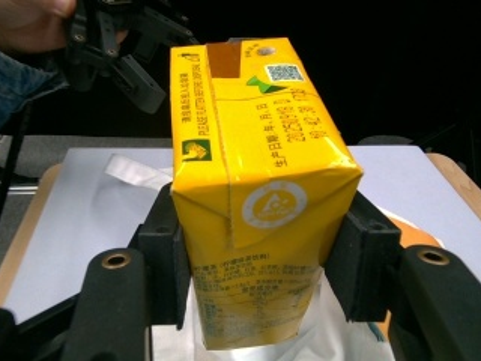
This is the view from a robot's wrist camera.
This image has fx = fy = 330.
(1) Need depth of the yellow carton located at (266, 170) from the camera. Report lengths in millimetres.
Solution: About 66 mm.
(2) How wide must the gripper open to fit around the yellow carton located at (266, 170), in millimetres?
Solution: About 40 mm.
